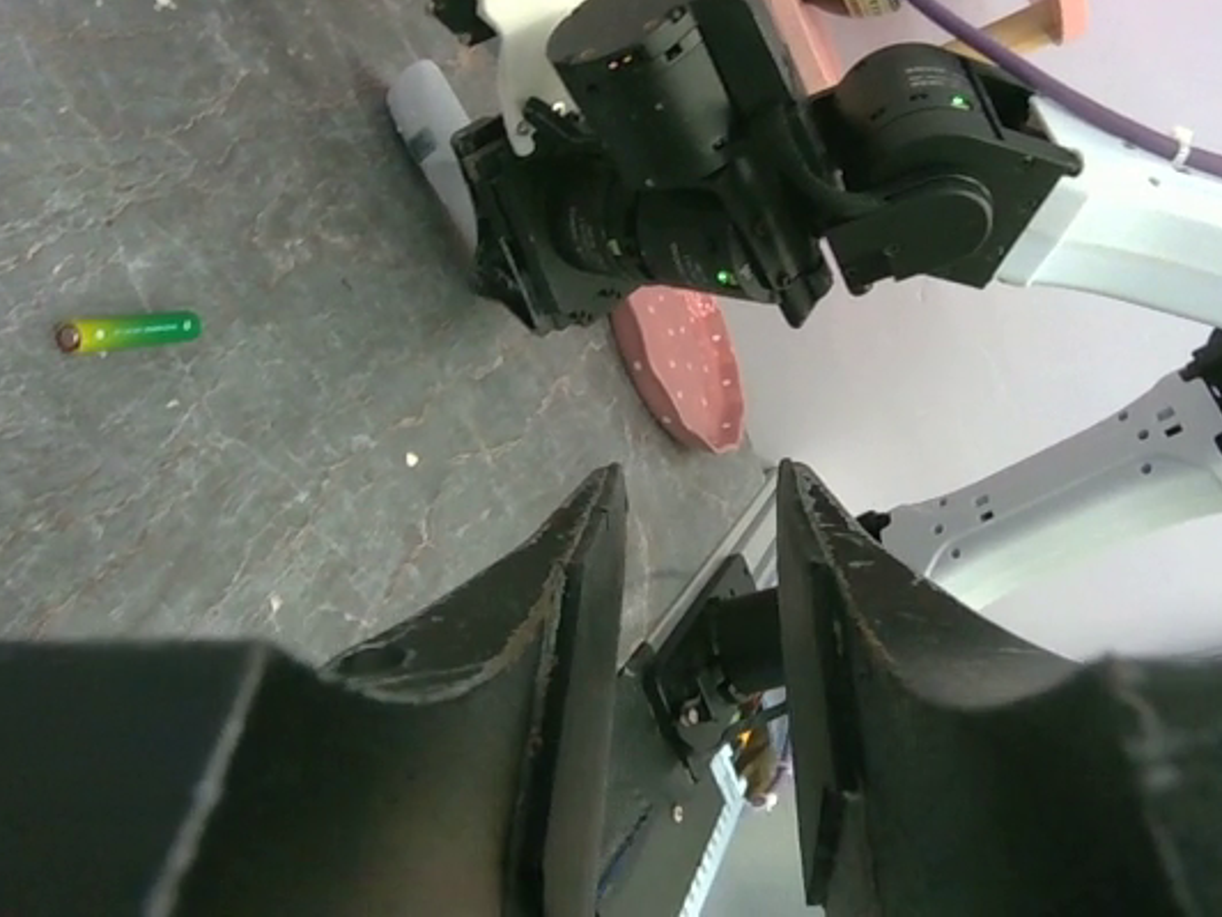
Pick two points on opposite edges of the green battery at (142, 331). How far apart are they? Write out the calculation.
True span ~ 4.2 cm
Edge pixels: (56, 337), (200, 327)
Span in pixels = sqrt((200 - 56)**2 + (337 - 327)**2) = 144 px
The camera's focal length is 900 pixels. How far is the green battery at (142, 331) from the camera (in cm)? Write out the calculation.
Depth = focal length * true span / span in pixels = 900 * 4.2 / 144 = 26.2 cm
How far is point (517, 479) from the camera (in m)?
0.46
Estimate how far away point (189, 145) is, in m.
0.33
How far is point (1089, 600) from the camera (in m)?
0.85
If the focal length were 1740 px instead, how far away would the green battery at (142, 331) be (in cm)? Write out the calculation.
Depth = focal length * true span / span in pixels = 1740 * 4.2 / 144 = 50.8 cm
